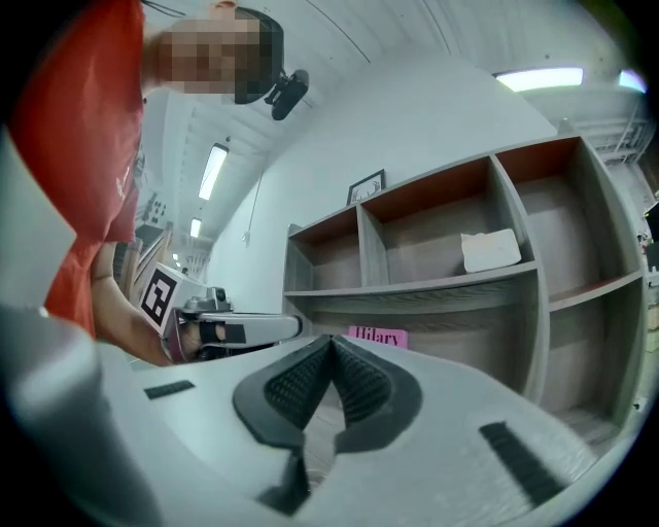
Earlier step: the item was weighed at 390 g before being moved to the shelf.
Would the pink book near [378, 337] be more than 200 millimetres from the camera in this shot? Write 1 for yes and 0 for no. 1
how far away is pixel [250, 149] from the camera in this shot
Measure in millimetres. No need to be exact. Looks like 1737 millimetres.
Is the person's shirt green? No, it's red.
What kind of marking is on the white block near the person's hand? It has a black-and-white square marker pattern, like a fiducial tag.
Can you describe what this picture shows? A fisheye view over a gripper's dark jaws shows a person in a red shirt and a cap beside a grey wooden shelving unit in a white room with ceiling lights.
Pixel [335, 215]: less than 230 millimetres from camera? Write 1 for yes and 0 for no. 0
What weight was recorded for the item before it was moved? 390 g
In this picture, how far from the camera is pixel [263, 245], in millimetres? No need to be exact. The camera is 1097 millimetres from pixel [263, 245].
